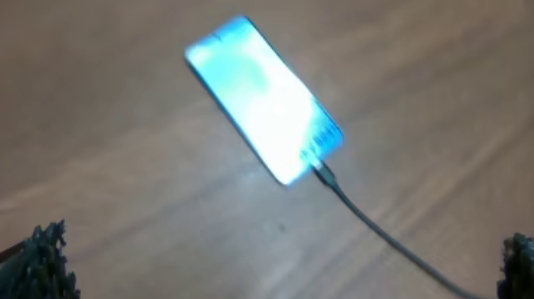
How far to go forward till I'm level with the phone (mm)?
310 millimeters
